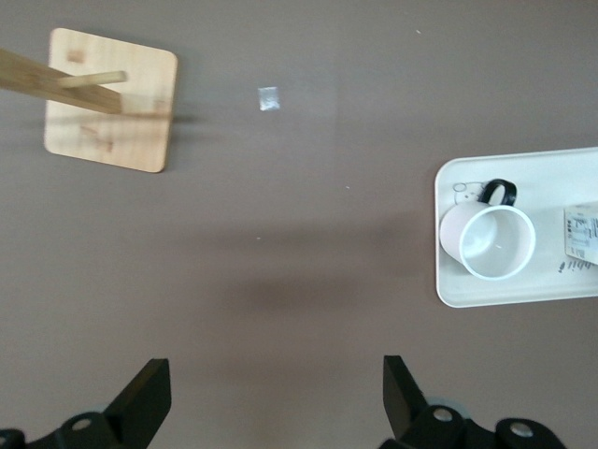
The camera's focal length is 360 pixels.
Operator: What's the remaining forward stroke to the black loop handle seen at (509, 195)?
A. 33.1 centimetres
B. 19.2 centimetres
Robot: A
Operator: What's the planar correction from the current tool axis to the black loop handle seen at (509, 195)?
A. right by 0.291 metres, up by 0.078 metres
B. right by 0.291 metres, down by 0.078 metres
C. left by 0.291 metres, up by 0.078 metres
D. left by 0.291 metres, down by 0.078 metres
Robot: A
